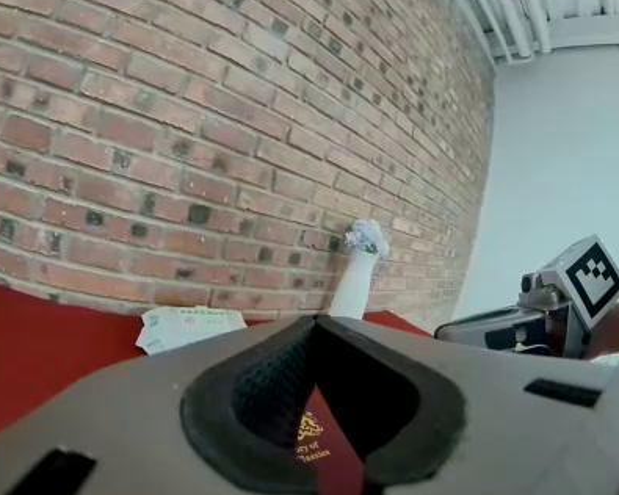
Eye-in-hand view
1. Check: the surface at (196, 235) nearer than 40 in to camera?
Yep.
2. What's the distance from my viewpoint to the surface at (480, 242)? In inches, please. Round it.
It's 56 in away.
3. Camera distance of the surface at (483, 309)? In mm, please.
I'd estimate 1395 mm.
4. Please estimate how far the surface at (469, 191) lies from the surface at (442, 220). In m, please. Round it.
About 0.38 m, straight-line.
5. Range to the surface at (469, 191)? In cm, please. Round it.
Looks like 121 cm.
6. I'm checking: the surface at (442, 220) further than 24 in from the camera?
Yep.
